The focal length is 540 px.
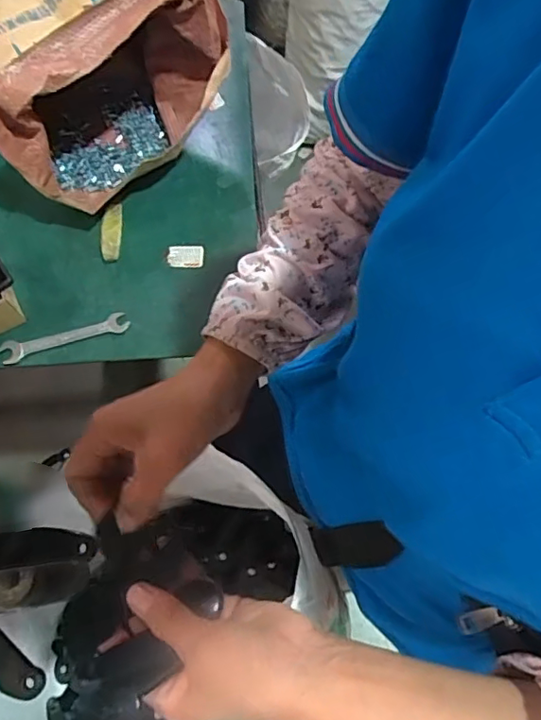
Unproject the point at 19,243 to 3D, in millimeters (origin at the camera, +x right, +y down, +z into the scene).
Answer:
(-293, -136, 633)

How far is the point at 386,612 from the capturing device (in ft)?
1.38

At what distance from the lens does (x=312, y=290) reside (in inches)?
14.40

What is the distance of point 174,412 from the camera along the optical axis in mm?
323

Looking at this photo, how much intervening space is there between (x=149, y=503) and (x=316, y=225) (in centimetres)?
20.4

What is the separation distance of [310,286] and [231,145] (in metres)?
0.43

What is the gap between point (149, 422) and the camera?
32.3cm

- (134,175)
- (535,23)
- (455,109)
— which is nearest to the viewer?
(535,23)

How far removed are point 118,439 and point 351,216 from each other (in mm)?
206

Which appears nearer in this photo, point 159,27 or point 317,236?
point 317,236

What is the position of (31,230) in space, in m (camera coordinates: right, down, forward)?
(-0.283, -0.154, 0.643)

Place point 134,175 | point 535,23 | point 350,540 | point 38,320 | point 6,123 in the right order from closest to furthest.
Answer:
point 535,23
point 350,540
point 6,123
point 38,320
point 134,175

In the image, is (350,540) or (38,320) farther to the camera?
(38,320)

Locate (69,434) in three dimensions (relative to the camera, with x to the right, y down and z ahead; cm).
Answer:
(-47.5, 17.5, 128.6)

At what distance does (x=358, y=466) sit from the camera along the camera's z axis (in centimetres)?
36.4

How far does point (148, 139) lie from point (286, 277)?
457 millimetres

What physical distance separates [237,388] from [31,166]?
0.41 metres

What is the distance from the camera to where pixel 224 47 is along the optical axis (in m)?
0.62

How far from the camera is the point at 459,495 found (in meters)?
0.26

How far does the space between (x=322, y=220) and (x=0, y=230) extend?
0.46m

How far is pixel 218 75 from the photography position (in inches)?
24.30

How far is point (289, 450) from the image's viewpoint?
0.51 meters

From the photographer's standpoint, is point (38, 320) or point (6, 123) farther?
point (38, 320)
